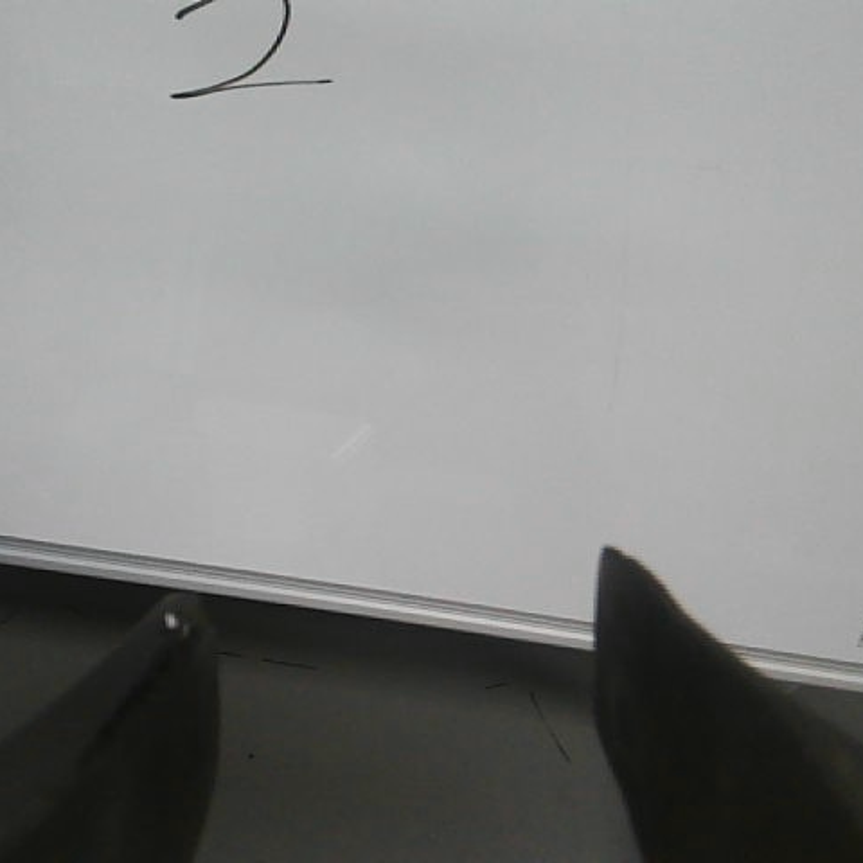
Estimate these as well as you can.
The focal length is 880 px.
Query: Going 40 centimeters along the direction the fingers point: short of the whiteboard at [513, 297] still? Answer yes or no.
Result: No
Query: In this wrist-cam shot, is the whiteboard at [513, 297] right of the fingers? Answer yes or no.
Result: Yes
